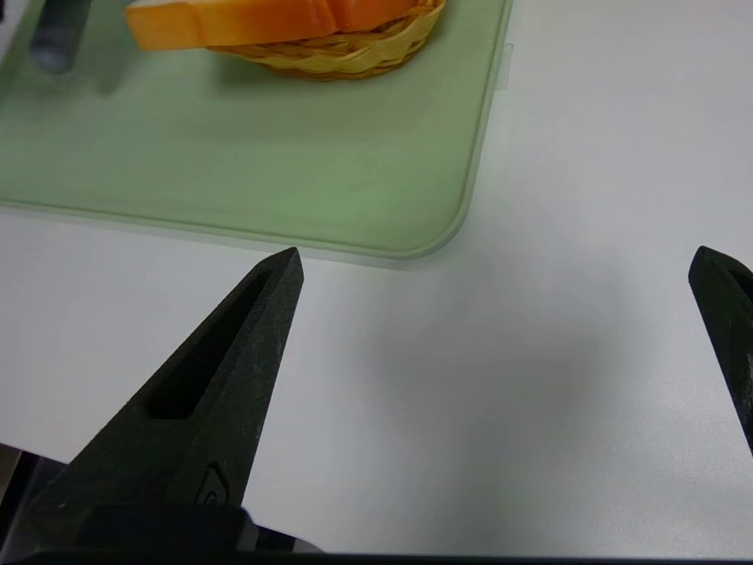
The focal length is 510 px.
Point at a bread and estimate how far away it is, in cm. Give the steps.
Position in the image: (172, 24)
Edge pixels: (128, 25), (379, 25)
Apparent size = 379 − 128 = 251 px
Physical size ≈ 12.3 cm
Distance = focal length × physical size / apparent size = 510 × 12.3 / 251 = 25.0 cm
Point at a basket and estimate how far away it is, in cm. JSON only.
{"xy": [364, 53], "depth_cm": 26.3}
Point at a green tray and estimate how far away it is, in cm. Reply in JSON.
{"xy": [183, 140], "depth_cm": 32.8}
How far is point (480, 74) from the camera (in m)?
0.288
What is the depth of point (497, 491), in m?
0.230
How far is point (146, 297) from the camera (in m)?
0.305
